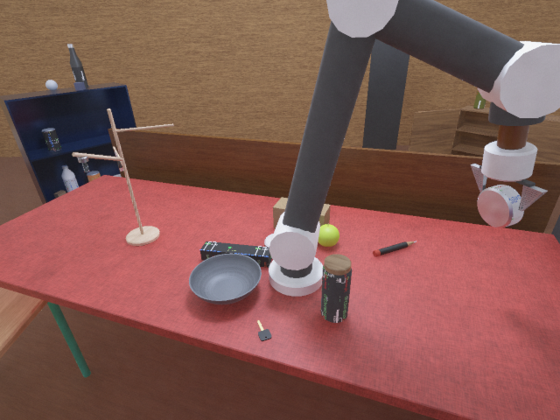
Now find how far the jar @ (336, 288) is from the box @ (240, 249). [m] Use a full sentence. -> The jar @ (336, 288) lies at a distance from the box @ (240, 249) of about 0.339 metres.
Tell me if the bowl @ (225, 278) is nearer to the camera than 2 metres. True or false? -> True.
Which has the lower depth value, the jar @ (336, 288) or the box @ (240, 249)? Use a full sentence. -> Measured from the camera, the closer of the jar @ (336, 288) and the box @ (240, 249) is the jar.
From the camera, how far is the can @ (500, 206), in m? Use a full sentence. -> The distance from the camera to the can @ (500, 206) comes out to 0.652 metres.
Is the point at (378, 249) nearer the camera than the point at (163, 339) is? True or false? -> True.
